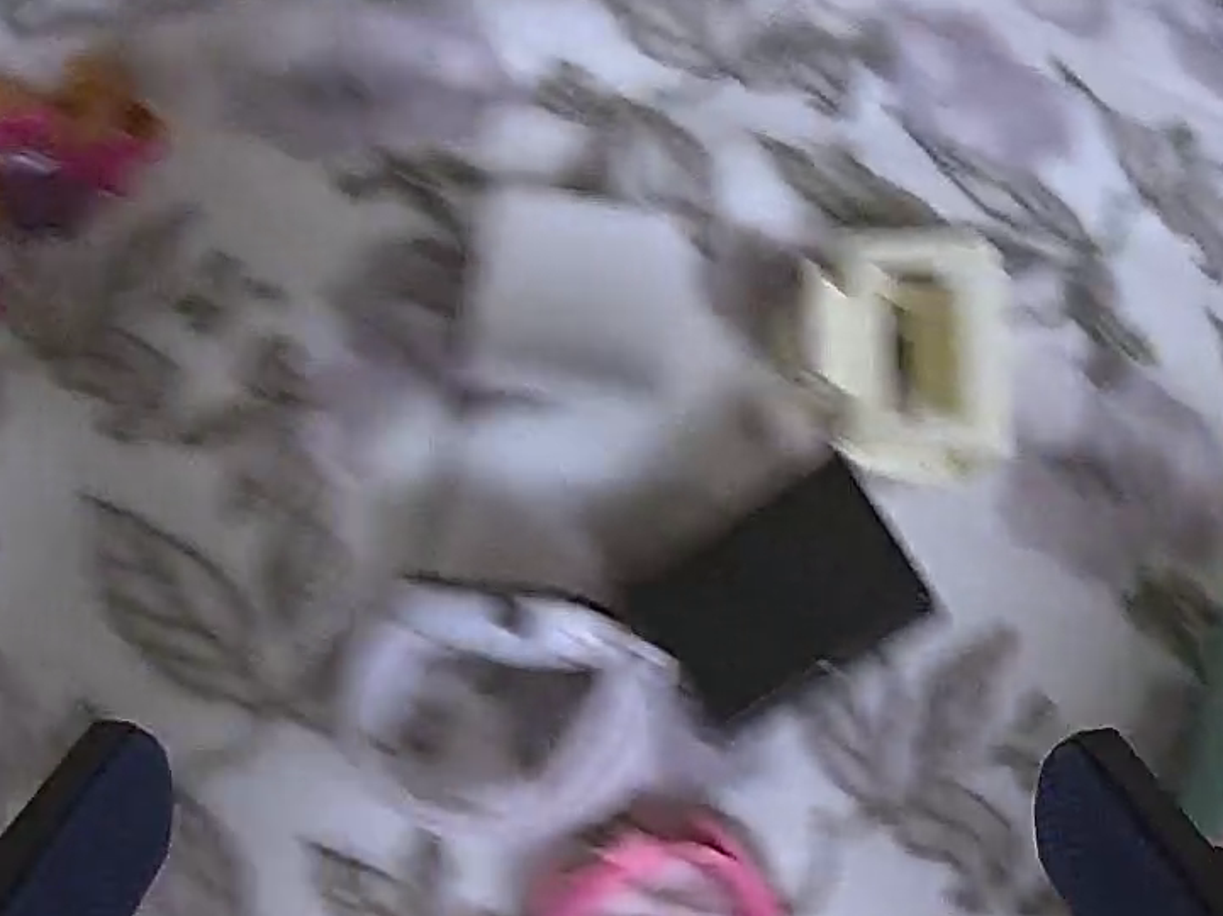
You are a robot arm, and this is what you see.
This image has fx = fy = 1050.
Is the 21 mm finger gap too small to fit the black block at pixel [782, 604]?
Yes.
Which direction must the cream clip be moved, horizontally, to be centred in the photograph?
left
To get to the black block at pixel [782, 604], what vertical direction in the photo does the cream clip need to move in?
down
Relative to the cream clip, is the white box at pixel [579, 299] on the left or the right in the image?
left
Say whether the white box at pixel [579, 299] appears up or down from the black block at pixel [782, 604] in the image.
up
If the black block at pixel [782, 604] stays put, which way does the white box at pixel [579, 299] go to reach it, right or left?
right
